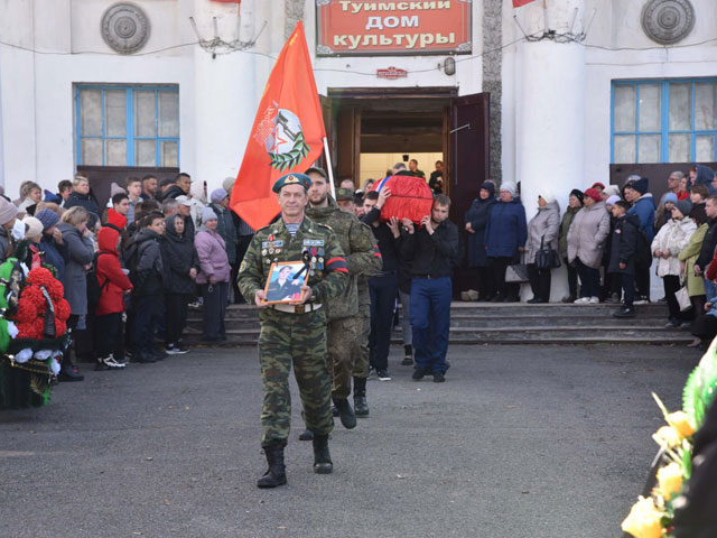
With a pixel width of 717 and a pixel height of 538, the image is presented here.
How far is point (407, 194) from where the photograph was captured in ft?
37.7

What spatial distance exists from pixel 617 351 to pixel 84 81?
32.1ft

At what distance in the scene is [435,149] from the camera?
85.2 feet

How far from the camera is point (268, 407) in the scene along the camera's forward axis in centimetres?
707

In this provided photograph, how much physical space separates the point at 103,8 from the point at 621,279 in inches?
368

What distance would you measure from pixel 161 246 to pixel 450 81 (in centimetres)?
672

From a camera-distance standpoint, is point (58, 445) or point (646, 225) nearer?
point (58, 445)

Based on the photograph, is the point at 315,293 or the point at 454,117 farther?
the point at 454,117

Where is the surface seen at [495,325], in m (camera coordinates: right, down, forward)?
(1.91, 0.79, 15.98)

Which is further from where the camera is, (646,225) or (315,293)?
(646,225)

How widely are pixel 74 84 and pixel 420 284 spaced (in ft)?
31.0

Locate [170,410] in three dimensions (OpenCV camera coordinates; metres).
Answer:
(-1.63, 1.23, 9.97)

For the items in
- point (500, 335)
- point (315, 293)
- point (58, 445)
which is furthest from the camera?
point (500, 335)

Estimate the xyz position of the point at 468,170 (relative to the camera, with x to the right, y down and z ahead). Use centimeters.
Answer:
(177, -157, 1843)

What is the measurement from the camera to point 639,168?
18625mm

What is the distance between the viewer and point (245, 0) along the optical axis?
17863 millimetres

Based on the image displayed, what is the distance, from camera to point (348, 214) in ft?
29.3

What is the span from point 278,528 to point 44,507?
4.81 feet

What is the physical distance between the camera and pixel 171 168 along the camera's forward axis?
19.0 m

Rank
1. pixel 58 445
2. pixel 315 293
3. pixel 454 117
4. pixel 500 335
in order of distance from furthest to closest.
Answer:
pixel 454 117, pixel 500 335, pixel 58 445, pixel 315 293

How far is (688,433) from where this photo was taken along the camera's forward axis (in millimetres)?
2497

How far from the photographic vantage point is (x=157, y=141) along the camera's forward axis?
19181 millimetres

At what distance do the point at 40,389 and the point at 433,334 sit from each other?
4009 mm
